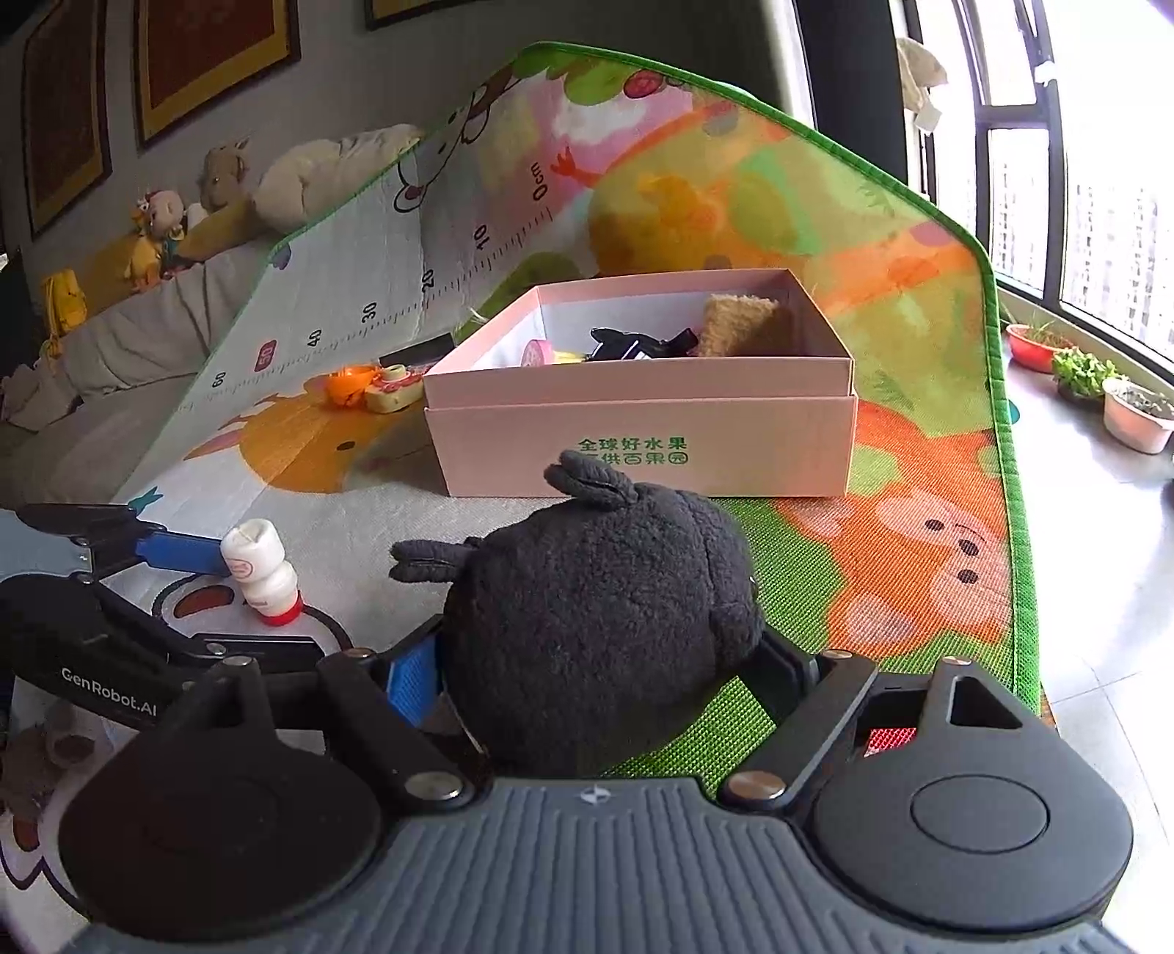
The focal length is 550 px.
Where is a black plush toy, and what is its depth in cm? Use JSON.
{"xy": [596, 621], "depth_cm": 10.8}
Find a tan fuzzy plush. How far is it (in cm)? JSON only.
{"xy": [743, 326], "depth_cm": 32.0}
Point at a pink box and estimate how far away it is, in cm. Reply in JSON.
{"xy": [706, 425], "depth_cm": 23.2}
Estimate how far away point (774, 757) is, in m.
0.062
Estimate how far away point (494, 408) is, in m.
0.248
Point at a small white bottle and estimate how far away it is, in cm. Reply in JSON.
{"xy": [250, 548], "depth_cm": 18.9}
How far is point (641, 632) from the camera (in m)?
0.106
